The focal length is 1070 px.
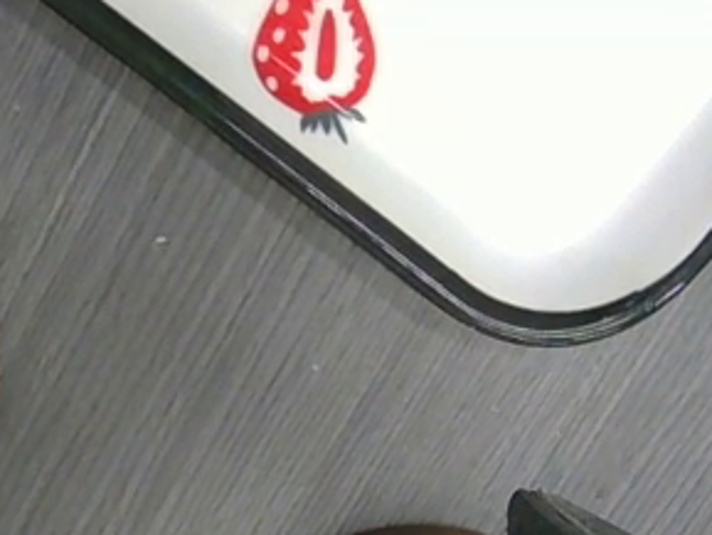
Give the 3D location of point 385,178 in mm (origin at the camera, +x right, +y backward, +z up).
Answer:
(6, -276, 22)

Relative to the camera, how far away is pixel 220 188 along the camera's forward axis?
27.7 cm

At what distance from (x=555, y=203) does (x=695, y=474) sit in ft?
0.281

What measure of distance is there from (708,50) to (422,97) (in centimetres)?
7.1

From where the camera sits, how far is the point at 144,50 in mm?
255

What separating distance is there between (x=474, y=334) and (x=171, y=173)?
0.296ft

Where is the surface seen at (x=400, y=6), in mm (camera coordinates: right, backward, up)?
(10, -274, 64)

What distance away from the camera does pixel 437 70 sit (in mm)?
276

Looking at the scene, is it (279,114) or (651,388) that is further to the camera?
(651,388)

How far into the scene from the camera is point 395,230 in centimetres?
26.9

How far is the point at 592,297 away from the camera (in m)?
0.277

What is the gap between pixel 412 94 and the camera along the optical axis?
276 millimetres

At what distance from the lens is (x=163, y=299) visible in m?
0.278

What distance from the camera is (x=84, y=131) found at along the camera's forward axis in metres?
0.272

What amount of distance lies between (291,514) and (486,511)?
5.3 cm

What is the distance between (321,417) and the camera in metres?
0.287

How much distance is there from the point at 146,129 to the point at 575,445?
0.466 ft

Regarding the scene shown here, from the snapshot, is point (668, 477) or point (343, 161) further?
point (668, 477)

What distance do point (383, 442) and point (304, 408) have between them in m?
0.024

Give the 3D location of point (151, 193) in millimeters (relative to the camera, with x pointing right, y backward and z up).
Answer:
(-53, -275, 19)

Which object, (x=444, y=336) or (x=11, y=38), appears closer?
(x=11, y=38)
